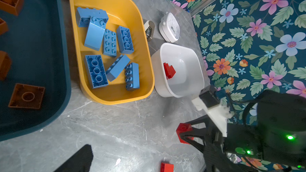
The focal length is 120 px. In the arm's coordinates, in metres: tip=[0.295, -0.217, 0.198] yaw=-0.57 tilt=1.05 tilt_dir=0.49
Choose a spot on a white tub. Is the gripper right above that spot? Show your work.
White tub: pixel (187, 52)
Going straight down, the gripper lands at: (91, 140)
Offset right in the picture ~ 0.291 m
Offset up in the picture ~ 0.299 m
Picture right, in the arm's axes = (cos(yaw), sin(yaw)) = (cos(-0.57), sin(-0.57)) = (0.842, -0.540)
Picture up, in the arm's axes = (-sin(yaw), cos(yaw)) = (0.540, 0.842)
Move = offset right * picture right + offset up * picture up = 0.291 * (0.842, -0.540) + 0.299 * (0.540, 0.842) = (0.406, 0.095) m
New position = tip + move = (0.295, -0.217) + (0.406, 0.095) = (0.701, -0.122) m
Distance to move = sqrt(0.406**2 + 0.095**2) = 0.417 m
Lined up (within 0.02 m)? 0.417 >= 0.02, so no
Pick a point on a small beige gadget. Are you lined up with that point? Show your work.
Small beige gadget: pixel (149, 29)
Going straight down, the gripper lands at: (91, 140)
Offset right in the picture ~ 0.117 m
Offset up in the picture ~ 0.322 m
Picture right, in the arm's axes = (cos(yaw), sin(yaw)) = (cos(-0.57), sin(-0.57)) = (0.842, -0.540)
Picture up, in the arm's axes = (-sin(yaw), cos(yaw)) = (0.540, 0.842)
Move = offset right * picture right + offset up * picture up = 0.117 * (0.842, -0.540) + 0.322 * (0.540, 0.842) = (0.272, 0.208) m
New position = tip + move = (0.295, -0.217) + (0.272, 0.208) = (0.567, -0.009) m
Distance to move = sqrt(0.272**2 + 0.208**2) = 0.342 m
Lined up (within 0.02 m)? 0.342 >= 0.02, so no
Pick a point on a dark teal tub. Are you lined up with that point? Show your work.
Dark teal tub: pixel (45, 61)
Going straight down, the gripper lands at: (91, 140)
Offset right in the picture ~ -0.101 m
Offset up in the picture ~ 0.125 m
Picture right, in the arm's axes = (cos(yaw), sin(yaw)) = (cos(-0.57), sin(-0.57)) = (0.842, -0.540)
Picture up, in the arm's axes = (-sin(yaw), cos(yaw)) = (0.540, 0.842)
Move = offset right * picture right + offset up * picture up = -0.101 * (0.842, -0.540) + 0.125 * (0.540, 0.842) = (-0.018, 0.160) m
New position = tip + move = (0.295, -0.217) + (-0.018, 0.160) = (0.277, -0.057) m
Distance to move = sqrt((-0.018)**2 + 0.160**2) = 0.161 m
Lined up (within 0.02 m)? 0.161 >= 0.02, so no
